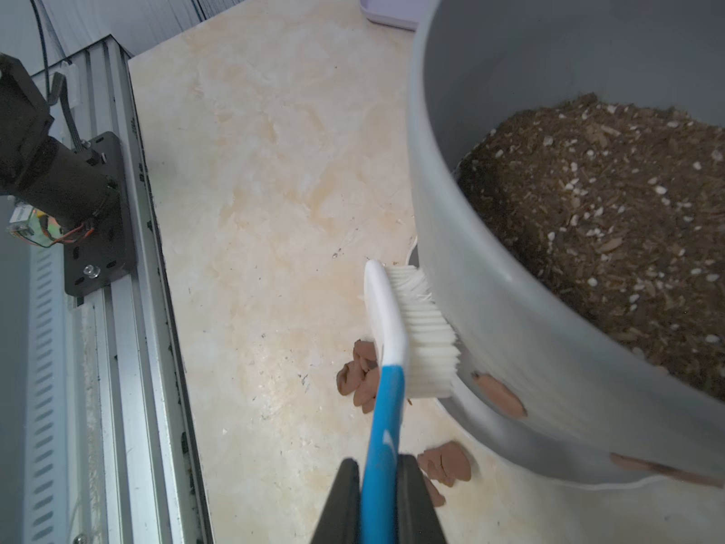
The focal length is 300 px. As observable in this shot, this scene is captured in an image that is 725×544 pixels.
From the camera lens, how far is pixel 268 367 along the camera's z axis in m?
0.249

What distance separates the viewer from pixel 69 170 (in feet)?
1.010

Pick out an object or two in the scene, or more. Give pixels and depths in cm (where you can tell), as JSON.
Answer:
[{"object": "brush", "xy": [387, 325], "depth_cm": 11.1}, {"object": "white bristles", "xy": [426, 330], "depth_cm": 11.2}, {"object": "dried mud", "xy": [500, 395]}]

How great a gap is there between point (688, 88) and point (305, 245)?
10.30 inches

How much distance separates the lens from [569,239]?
5.47 inches

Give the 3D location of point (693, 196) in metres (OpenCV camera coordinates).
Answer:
(0.151, -0.032, 0.134)

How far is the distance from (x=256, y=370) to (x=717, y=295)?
0.274m

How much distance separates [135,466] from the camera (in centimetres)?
24.0

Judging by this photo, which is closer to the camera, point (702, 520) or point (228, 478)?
point (702, 520)

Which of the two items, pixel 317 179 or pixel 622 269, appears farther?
pixel 317 179

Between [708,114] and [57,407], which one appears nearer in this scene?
[708,114]

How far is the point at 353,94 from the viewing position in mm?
347

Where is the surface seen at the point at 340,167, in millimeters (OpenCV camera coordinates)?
(-21, -97, 312)

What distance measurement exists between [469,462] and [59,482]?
32.3 cm

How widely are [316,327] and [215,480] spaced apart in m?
0.127

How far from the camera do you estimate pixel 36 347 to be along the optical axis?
0.999 feet

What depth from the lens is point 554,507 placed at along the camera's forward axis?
176 millimetres

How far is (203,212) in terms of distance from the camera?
330 mm
